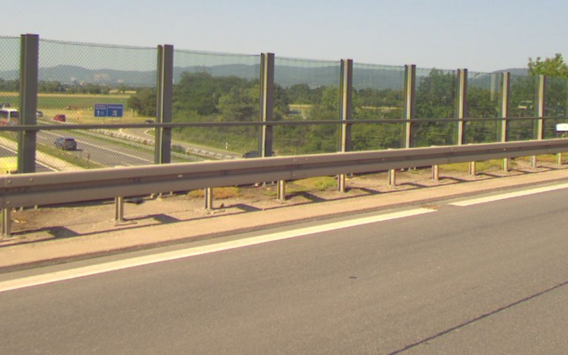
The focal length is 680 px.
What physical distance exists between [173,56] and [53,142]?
200 cm

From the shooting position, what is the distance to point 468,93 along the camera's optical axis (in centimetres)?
1485

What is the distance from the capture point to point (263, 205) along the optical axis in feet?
29.6

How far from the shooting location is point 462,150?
12.4m

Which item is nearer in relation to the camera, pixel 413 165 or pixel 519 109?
pixel 413 165

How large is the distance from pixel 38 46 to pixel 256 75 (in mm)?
3739

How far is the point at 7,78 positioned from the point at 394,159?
5.95m

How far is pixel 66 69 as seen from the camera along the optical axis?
26.4ft

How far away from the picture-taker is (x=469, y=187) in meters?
11.7

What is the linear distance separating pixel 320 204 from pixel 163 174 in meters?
2.61

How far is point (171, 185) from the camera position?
7.62 metres

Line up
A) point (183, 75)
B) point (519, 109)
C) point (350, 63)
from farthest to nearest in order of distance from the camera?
1. point (519, 109)
2. point (350, 63)
3. point (183, 75)

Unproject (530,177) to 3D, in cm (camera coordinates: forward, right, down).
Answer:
(1346, 465, -3)

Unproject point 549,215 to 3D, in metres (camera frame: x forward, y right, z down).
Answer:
(9.50, 3.50, 0.46)

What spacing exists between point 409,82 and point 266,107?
13.0 feet

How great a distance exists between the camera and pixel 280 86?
10.9 metres

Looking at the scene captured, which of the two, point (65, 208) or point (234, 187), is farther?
point (234, 187)

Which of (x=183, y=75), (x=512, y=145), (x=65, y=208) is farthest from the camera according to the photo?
(x=512, y=145)

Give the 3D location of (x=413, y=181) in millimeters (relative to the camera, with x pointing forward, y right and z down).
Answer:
(11998, 2208, 42)

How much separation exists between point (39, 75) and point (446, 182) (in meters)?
7.24

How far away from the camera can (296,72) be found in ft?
35.8

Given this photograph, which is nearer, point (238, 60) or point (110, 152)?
point (110, 152)

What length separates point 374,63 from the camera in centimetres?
1261
